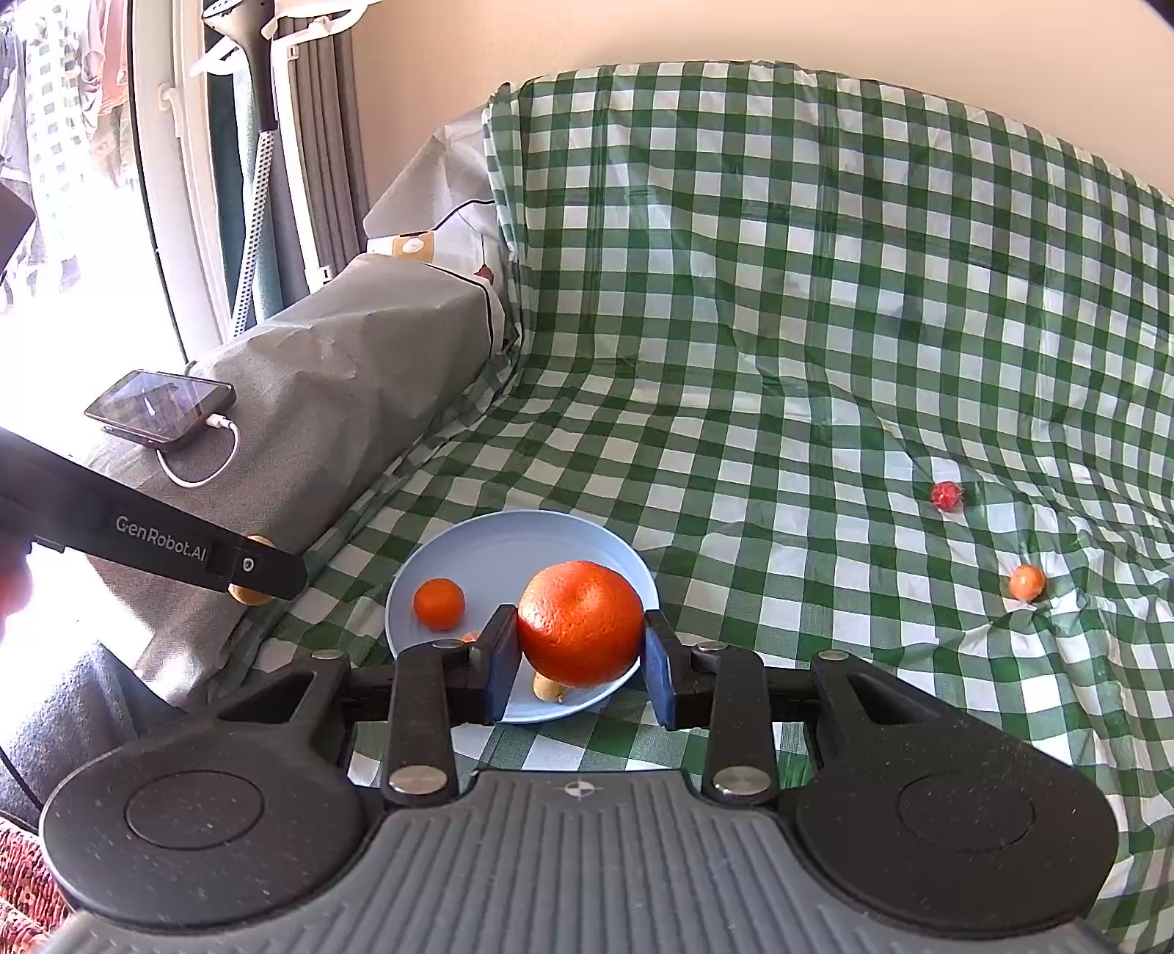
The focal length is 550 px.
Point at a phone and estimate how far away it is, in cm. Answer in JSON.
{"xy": [152, 409], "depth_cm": 32.2}
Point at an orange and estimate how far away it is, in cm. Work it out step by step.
Location: (580, 617)
Edge pixels: (517, 623), (643, 623)
Apparent span = 643 − 517 = 126 px
True span ≈ 3.0 cm
Depth = focal length × true span / apparent span = 550 × 3.0 / 126 = 13.1 cm
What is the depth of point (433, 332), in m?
0.522
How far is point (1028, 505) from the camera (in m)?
0.431
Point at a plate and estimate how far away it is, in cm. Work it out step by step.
Location: (491, 555)
Edge pixels: (389, 593), (633, 550)
Apparent span = √((633 − 389)² + (593 − 550)²) = 248 px
True span ≈ 18.6 cm
Depth = focal length × true span / apparent span = 550 × 18.6 / 248 = 41.2 cm
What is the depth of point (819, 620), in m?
0.387
